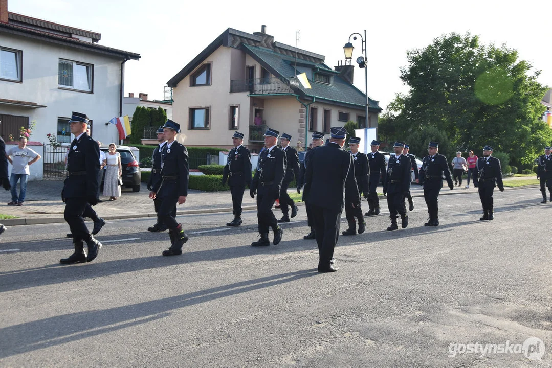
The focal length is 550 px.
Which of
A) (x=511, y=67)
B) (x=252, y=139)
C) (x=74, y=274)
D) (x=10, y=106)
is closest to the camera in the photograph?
(x=74, y=274)

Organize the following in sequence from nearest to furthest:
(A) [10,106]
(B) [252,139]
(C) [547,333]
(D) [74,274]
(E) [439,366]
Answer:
(E) [439,366], (C) [547,333], (D) [74,274], (A) [10,106], (B) [252,139]

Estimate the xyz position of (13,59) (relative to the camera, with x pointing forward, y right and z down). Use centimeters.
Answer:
(2430, -1155, -548)

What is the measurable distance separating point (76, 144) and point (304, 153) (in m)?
13.0

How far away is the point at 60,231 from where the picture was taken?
9.84m

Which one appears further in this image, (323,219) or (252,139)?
(252,139)

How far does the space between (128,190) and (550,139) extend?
39.5m

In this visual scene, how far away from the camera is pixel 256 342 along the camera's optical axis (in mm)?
4281

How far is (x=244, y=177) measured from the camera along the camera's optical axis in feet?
36.6

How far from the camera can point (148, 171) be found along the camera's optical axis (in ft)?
71.0

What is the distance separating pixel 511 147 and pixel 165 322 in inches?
1704

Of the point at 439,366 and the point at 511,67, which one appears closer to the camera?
the point at 439,366

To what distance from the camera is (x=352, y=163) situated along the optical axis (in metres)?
7.34

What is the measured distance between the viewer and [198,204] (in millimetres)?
15906

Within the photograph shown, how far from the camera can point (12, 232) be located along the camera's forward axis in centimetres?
972

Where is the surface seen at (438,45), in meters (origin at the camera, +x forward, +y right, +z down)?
(45.31, 13.35, -11.40)

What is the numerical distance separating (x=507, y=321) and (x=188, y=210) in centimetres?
1030

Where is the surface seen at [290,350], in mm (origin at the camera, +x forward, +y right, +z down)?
(4121, 107, 1247)

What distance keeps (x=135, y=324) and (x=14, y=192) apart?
1031 cm

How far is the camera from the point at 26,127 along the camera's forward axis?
24828 millimetres

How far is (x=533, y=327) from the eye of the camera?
483cm

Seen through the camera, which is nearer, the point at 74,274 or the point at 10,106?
the point at 74,274

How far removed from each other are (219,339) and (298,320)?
842mm
